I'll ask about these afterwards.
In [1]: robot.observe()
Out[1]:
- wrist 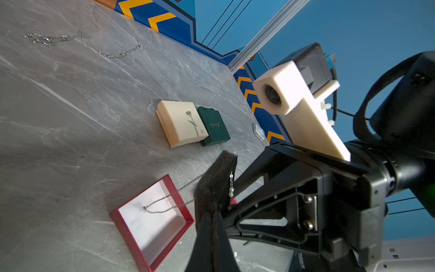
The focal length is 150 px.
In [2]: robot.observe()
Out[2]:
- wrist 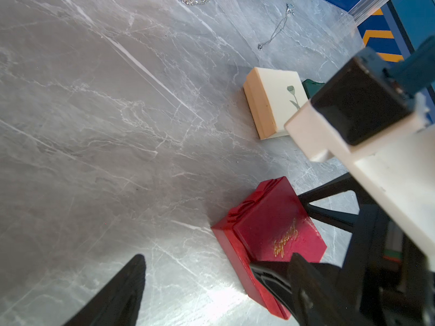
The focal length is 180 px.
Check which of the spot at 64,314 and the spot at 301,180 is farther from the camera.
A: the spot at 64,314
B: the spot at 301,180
B: the spot at 301,180
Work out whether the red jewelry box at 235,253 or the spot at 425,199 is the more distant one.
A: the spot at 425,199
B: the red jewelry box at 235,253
B: the red jewelry box at 235,253
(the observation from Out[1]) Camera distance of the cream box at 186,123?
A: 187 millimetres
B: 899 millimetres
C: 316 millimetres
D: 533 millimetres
C: 316 millimetres
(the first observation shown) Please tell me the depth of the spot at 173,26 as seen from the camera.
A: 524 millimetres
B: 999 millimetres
A: 524 millimetres
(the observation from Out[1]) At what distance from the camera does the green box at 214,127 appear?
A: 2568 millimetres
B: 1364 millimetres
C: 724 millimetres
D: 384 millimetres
D: 384 millimetres
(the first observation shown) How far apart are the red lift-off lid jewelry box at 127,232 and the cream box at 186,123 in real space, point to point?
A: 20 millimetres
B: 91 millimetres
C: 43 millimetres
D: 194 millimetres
D: 194 millimetres
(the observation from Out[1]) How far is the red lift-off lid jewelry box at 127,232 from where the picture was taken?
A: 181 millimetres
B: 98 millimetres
A: 181 millimetres
